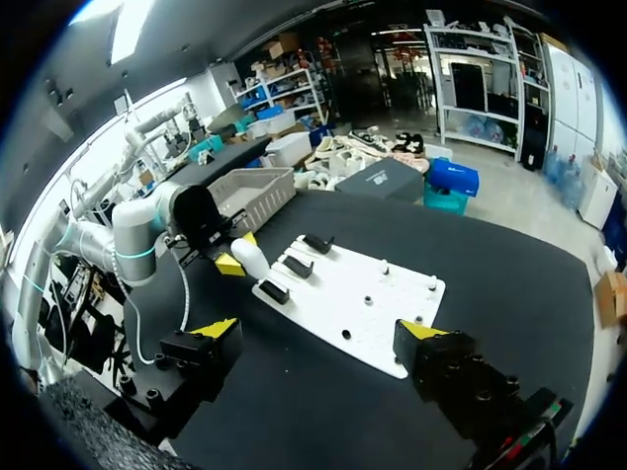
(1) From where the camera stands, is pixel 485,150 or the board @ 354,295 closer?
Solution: the board @ 354,295
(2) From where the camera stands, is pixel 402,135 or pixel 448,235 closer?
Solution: pixel 448,235
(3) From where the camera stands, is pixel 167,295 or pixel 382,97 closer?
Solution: pixel 167,295
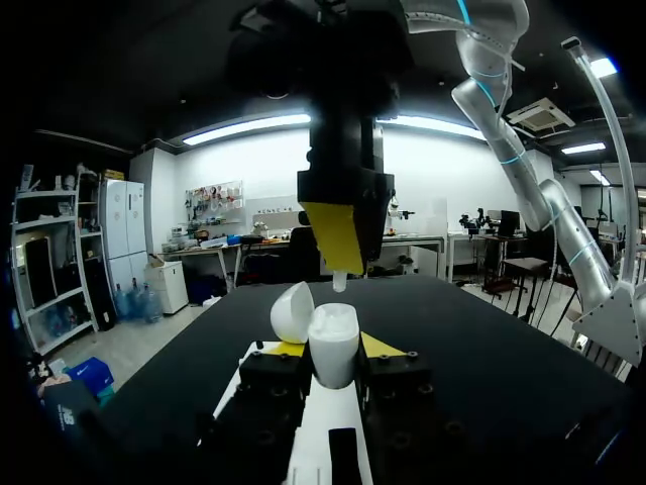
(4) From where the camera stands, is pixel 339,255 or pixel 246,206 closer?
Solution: pixel 339,255
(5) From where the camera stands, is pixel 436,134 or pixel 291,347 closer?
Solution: pixel 291,347
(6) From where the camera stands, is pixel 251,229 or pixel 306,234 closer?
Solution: pixel 306,234
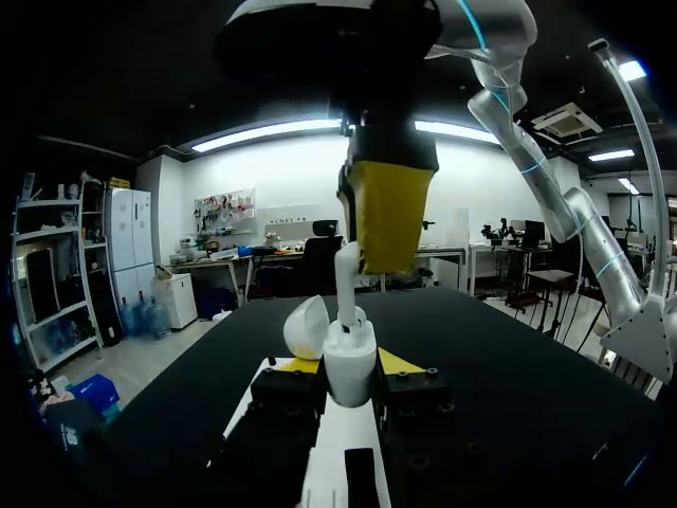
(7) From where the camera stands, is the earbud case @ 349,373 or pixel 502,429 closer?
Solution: the earbud case @ 349,373
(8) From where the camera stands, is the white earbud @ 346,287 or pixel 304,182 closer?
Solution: the white earbud @ 346,287
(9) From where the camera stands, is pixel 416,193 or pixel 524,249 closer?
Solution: pixel 416,193
